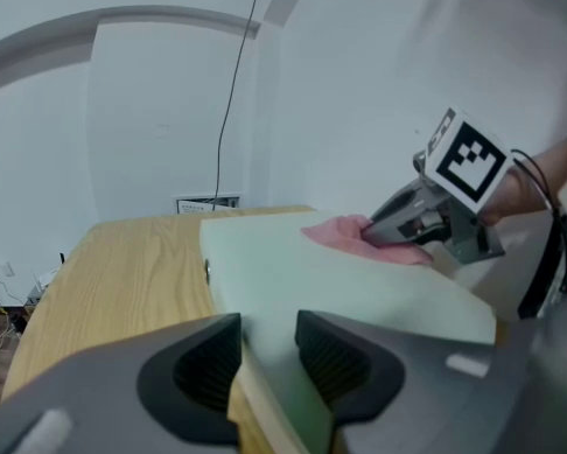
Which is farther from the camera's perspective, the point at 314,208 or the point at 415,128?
the point at 314,208

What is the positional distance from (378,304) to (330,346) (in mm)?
89

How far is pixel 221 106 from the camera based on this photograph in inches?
23.93

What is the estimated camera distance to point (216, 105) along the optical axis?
0.597m

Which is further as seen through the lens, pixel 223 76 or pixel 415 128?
pixel 223 76

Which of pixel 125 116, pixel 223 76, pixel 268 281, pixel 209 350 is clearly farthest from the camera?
pixel 223 76

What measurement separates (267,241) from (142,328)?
0.560ft

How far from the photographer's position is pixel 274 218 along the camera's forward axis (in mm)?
282

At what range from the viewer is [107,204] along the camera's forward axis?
52.7cm

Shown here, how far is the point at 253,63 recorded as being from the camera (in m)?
0.581

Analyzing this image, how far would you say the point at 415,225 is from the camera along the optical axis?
17.5 centimetres

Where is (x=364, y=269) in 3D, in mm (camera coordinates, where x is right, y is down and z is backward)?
(93, 48, -192)

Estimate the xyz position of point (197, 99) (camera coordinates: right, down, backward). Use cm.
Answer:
(-32.8, -50.6, -55.4)

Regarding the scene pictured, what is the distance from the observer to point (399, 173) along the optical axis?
33.1 cm

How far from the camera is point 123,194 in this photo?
54.9cm

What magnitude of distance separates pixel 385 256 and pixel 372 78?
0.415 meters

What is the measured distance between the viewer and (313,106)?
1.670ft

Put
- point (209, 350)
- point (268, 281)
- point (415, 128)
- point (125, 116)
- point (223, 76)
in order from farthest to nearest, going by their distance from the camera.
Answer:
point (223, 76) > point (125, 116) > point (415, 128) > point (268, 281) > point (209, 350)

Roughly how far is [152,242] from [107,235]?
115 mm

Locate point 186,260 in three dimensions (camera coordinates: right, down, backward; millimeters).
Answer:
(-149, 53, -244)

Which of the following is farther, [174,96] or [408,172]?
[174,96]

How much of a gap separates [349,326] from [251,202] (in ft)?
2.656
